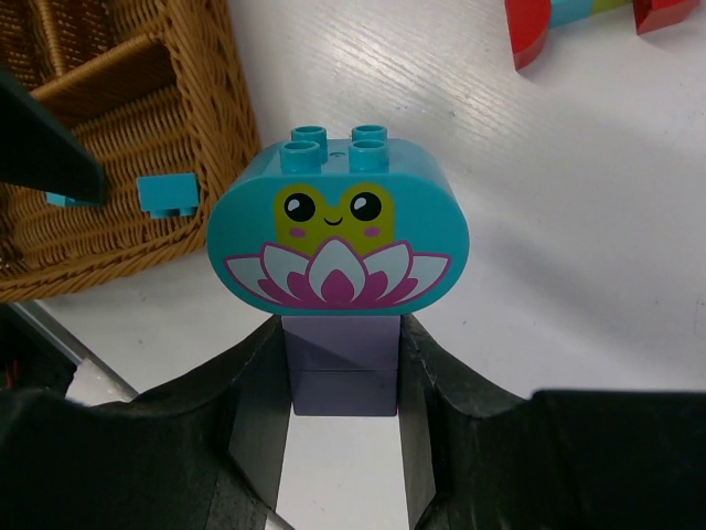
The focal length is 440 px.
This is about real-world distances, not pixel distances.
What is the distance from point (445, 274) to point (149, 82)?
0.920 feet

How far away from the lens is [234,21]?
0.29m

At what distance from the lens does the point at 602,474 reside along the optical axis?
0.03m

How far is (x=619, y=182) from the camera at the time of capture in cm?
22.3

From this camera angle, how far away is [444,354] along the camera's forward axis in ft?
0.33

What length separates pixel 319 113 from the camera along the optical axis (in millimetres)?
277

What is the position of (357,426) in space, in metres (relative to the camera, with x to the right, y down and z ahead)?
(-0.002, 0.114, 0.301)

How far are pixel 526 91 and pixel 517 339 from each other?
0.456ft

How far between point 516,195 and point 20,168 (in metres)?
0.22

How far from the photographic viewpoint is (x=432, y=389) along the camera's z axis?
0.258 feet

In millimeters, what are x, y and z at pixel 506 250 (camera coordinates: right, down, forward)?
(83, -7, 248)

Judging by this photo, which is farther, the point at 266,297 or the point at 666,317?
the point at 666,317

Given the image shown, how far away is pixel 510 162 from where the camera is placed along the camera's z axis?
0.24m

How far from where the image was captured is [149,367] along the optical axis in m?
0.37

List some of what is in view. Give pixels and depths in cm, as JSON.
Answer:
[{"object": "teal frog brick", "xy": [335, 237], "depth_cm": 10.0}, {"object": "purple brick", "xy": [342, 336], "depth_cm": 11.7}]

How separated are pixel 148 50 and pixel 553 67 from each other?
0.745 ft

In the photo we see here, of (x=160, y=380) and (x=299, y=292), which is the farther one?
(x=160, y=380)

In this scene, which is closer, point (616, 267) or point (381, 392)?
point (381, 392)
